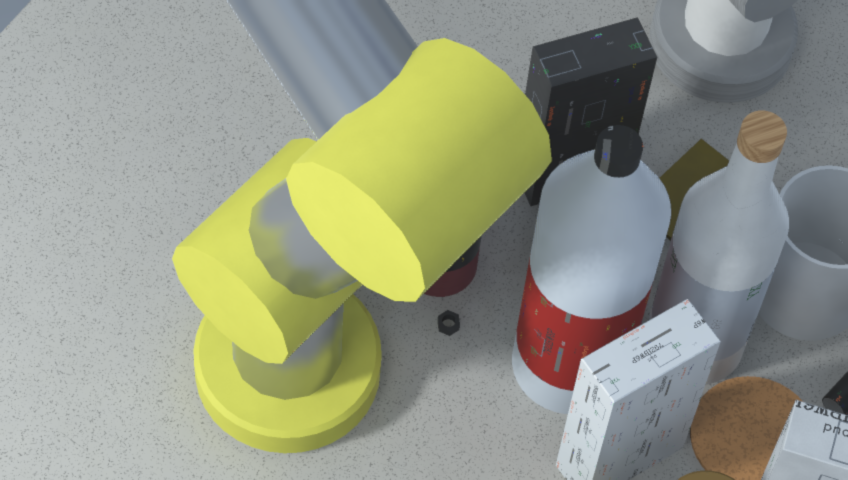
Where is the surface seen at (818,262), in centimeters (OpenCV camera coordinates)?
(28.5, 1.6, 165.8)

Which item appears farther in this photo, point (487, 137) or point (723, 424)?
point (723, 424)

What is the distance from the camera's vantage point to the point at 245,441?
66.21 inches

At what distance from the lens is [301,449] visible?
5.514ft

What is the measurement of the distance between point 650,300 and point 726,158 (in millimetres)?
144

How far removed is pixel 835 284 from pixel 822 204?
8.8 cm

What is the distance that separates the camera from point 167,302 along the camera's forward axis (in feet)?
5.73

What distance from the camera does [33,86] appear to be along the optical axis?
72.27 inches

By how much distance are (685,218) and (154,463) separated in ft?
1.41

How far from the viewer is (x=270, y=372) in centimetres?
163.8

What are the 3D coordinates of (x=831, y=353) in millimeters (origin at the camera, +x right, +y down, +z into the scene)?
(311, 87, 1751)

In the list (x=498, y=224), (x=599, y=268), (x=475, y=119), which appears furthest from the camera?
(x=498, y=224)

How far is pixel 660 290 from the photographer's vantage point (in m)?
1.68

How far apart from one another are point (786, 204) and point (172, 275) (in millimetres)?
470

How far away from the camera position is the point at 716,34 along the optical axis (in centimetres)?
182.0

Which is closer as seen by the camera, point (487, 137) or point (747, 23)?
point (487, 137)

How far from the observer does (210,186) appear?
5.898 feet
